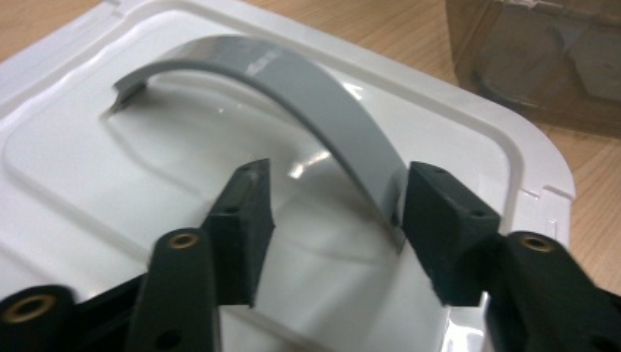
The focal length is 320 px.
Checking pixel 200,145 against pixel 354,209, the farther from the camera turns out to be pixel 200,145.
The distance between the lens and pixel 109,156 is 13.1 cm.
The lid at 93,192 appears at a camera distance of 12.2 cm.
